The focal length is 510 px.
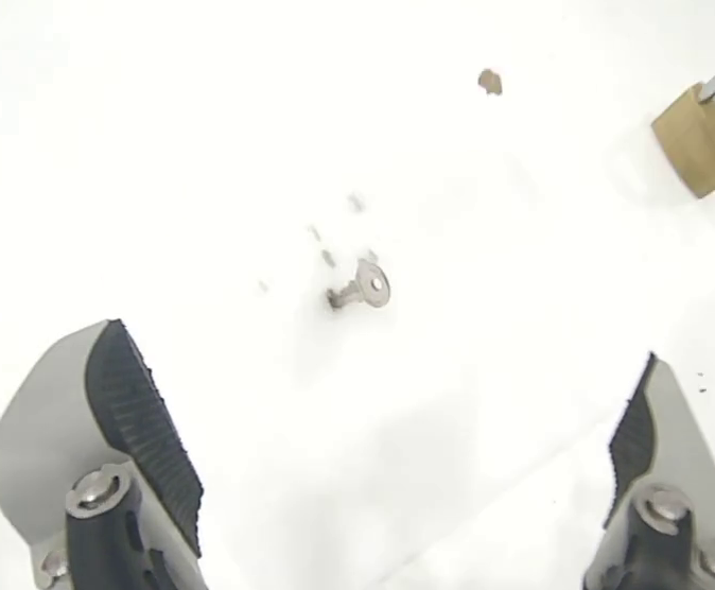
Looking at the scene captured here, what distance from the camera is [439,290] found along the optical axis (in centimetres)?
23.1

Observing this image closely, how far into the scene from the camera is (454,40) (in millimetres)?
254

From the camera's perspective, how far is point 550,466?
21.5cm

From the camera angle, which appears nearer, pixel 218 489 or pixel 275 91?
pixel 218 489

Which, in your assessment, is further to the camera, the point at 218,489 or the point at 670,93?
the point at 670,93

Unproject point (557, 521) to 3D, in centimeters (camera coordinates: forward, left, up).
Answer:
(21.1, -8.9, -10.1)

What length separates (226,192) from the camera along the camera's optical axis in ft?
0.795

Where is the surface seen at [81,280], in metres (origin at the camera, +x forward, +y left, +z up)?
(0.237, 0.123, 0.006)

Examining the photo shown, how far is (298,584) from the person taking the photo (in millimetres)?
208

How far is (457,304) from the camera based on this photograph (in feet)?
0.753

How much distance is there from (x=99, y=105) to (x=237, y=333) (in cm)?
12.6

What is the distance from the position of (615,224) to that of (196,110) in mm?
205

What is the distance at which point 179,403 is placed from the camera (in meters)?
0.224

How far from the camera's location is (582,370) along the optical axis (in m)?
0.223

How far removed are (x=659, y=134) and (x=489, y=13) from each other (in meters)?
0.103

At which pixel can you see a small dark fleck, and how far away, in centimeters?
(491, 82), 25.0 centimeters

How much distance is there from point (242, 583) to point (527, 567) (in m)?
0.125

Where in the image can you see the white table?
(85, 42)
